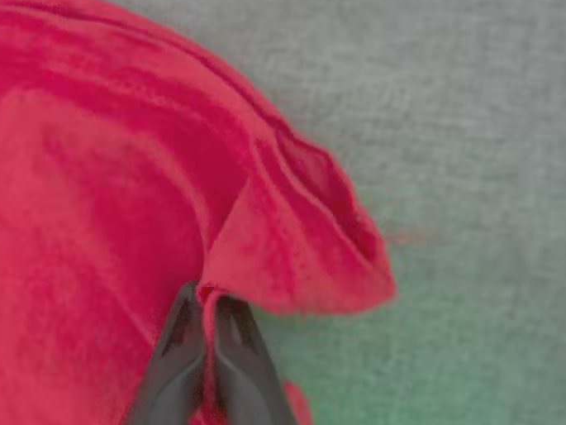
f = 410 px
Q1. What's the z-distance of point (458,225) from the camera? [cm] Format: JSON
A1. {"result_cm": 11.4}

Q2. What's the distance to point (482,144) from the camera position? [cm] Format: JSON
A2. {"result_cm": 11.6}

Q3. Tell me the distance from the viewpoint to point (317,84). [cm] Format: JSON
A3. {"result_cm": 11.6}

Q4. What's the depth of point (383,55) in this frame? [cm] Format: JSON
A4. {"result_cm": 11.7}

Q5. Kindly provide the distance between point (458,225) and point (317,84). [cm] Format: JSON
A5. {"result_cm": 5.1}

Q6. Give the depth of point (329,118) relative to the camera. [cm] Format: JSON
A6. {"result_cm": 11.5}

